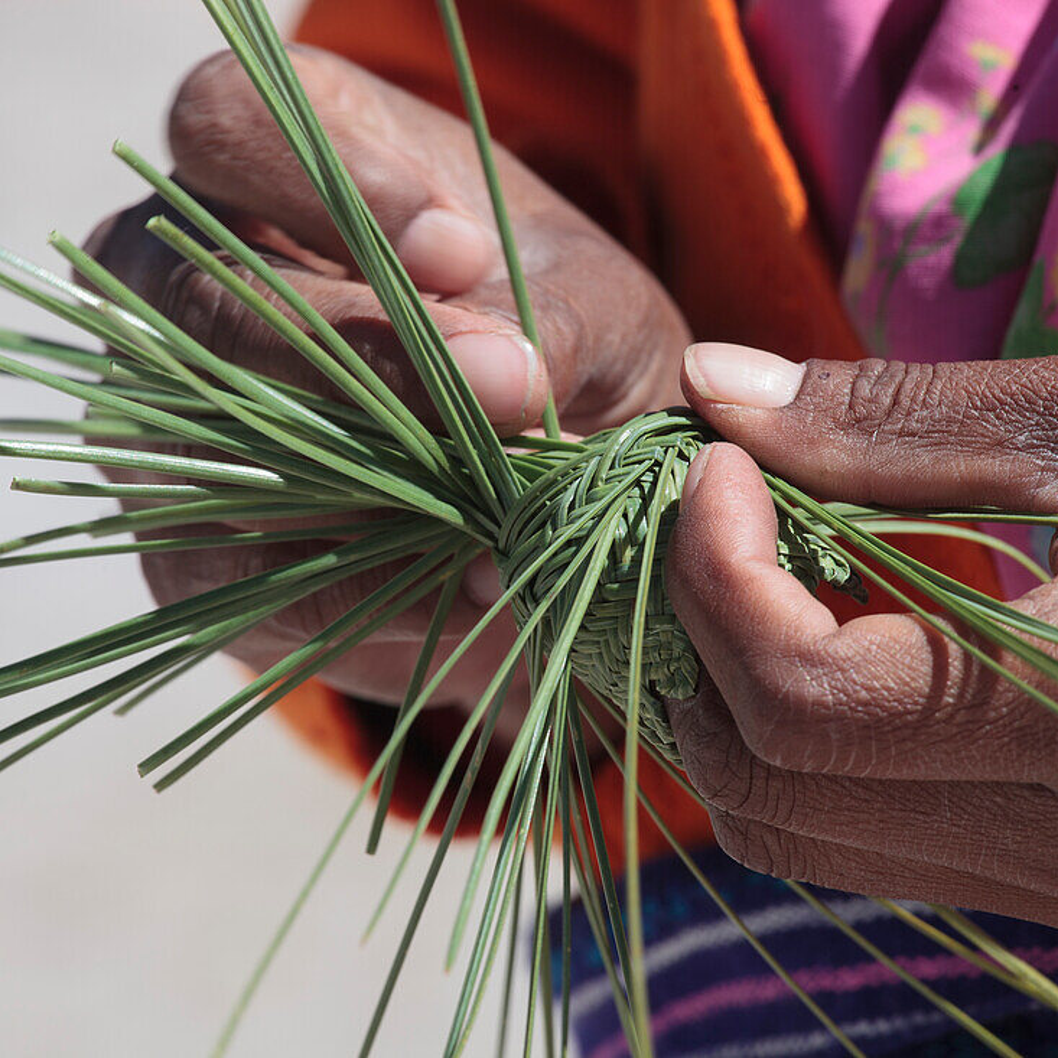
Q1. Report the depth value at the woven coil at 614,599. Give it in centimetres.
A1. 25.5 cm

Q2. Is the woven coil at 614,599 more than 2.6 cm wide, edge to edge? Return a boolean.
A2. true

